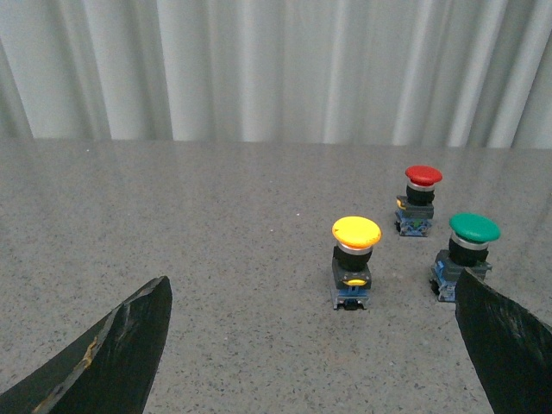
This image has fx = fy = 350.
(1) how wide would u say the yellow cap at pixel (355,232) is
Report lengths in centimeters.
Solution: roughly 3.8 cm
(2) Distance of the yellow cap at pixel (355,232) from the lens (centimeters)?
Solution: roughly 27.5 cm
